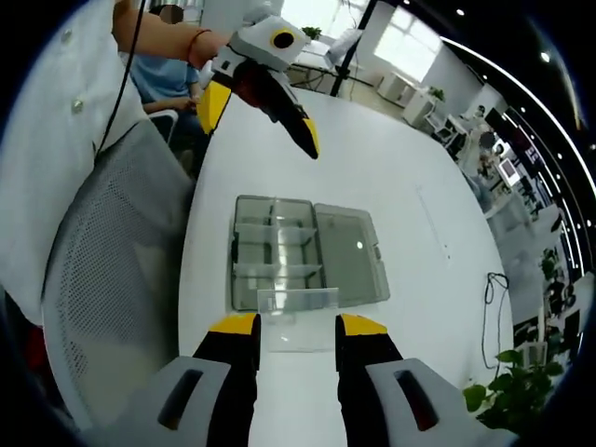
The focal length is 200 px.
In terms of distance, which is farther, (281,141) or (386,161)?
(386,161)

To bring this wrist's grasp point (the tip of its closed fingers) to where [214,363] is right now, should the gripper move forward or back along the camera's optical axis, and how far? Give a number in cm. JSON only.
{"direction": "back", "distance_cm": 7.0}

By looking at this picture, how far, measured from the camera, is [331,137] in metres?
0.508

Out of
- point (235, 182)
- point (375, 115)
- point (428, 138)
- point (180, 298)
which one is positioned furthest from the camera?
point (428, 138)

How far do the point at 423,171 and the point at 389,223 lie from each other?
14.71 inches

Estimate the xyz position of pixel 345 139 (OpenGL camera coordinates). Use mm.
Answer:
(138, 260, -526)

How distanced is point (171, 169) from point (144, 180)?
57mm

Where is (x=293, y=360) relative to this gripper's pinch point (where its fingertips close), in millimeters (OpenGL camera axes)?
(-11, -120, -100)

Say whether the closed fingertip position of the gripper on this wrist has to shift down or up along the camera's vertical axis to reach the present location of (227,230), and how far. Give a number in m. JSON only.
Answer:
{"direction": "up", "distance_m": 0.058}

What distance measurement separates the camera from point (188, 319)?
21.3 cm

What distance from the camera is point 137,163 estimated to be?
0.187m

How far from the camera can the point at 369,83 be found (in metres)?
3.635

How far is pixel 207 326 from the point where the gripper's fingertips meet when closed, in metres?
0.170

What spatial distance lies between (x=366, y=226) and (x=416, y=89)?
4250 millimetres

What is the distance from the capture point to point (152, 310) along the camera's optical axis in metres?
0.189

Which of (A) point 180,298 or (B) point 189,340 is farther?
(A) point 180,298

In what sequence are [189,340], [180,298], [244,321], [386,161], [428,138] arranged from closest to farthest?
[244,321] → [189,340] → [180,298] → [386,161] → [428,138]

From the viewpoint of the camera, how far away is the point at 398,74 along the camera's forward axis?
2.994 metres

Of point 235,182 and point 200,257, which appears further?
point 235,182

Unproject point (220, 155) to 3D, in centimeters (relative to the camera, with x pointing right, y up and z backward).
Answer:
(-16.3, 15.1, -36.7)

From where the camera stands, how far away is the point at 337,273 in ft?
0.932

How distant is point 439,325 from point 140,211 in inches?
22.82

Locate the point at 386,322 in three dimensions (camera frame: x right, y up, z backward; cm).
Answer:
(15.0, -16.2, -28.7)

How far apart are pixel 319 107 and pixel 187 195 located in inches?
21.38

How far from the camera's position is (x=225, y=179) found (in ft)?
1.119

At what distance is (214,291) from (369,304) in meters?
0.242

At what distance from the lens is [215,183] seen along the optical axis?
0.330m
